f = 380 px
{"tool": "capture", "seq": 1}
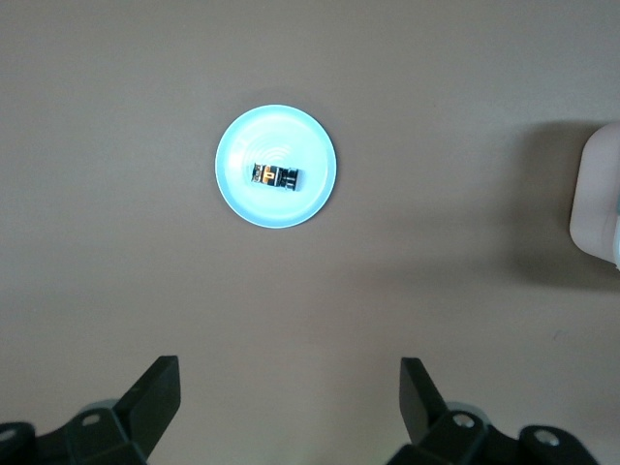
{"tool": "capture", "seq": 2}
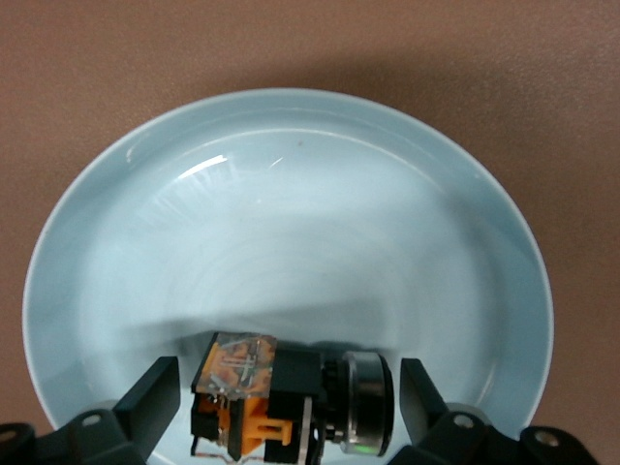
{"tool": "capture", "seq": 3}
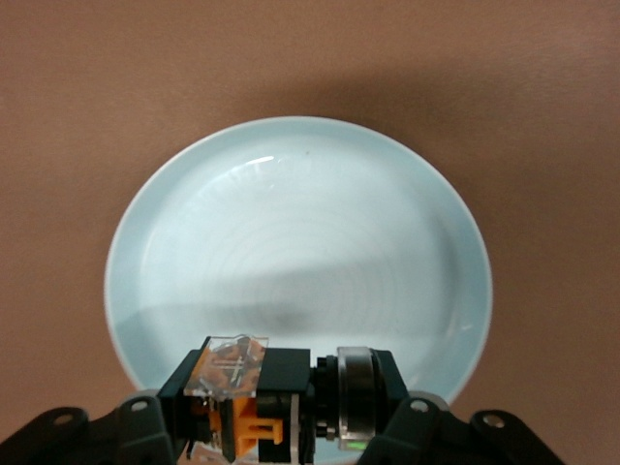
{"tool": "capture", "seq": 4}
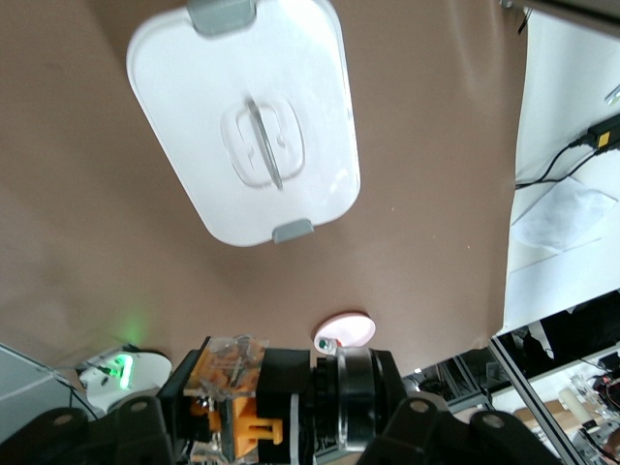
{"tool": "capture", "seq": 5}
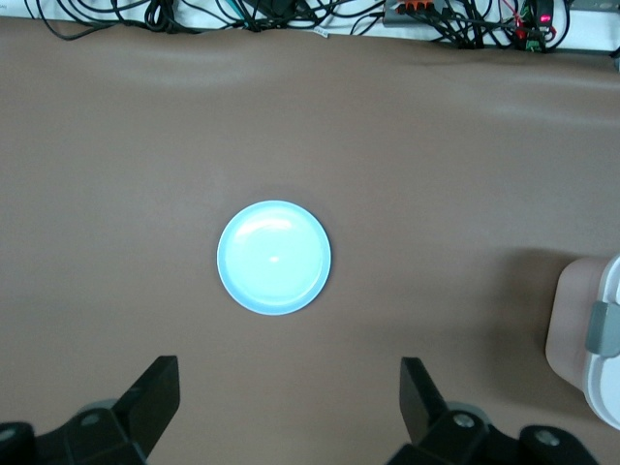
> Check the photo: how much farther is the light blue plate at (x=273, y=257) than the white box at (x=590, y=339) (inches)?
Roughly 6.2 inches
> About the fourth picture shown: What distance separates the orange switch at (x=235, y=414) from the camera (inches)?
Roughly 4.6 inches
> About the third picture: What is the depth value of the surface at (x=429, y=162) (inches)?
Roughly 7.1 inches
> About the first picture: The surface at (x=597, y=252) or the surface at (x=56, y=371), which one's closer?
The surface at (x=597, y=252)
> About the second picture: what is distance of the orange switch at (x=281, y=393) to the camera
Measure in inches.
Roughly 4.7 inches
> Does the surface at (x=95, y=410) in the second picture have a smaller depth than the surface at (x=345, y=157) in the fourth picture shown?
Yes
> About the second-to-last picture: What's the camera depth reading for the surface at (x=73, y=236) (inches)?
Roughly 26.6 inches
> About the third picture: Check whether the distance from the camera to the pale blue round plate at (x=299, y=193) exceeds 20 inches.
No
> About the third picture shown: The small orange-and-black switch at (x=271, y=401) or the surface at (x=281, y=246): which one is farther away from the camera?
The surface at (x=281, y=246)
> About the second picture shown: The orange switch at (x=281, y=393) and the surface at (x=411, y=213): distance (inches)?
Roughly 2.9 inches
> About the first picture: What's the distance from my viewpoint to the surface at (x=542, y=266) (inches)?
Roughly 23.4 inches
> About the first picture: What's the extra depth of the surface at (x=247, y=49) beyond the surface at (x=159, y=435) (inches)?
Roughly 17.0 inches
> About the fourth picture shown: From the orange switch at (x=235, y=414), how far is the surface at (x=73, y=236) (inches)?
Roughly 27.4 inches
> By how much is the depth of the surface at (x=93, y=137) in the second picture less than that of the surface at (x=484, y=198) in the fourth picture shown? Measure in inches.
29.1 inches
